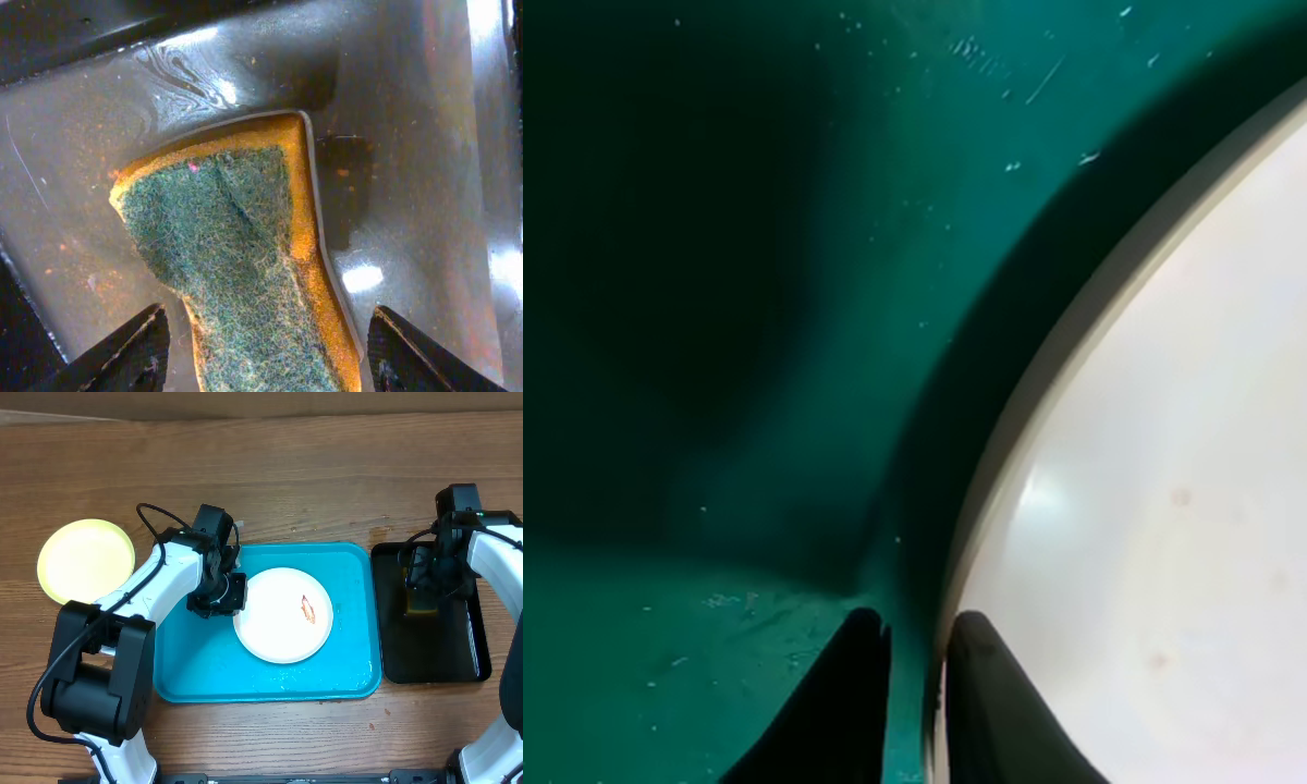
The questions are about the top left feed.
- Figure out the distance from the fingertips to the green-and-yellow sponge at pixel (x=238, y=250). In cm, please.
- 2.2 cm.
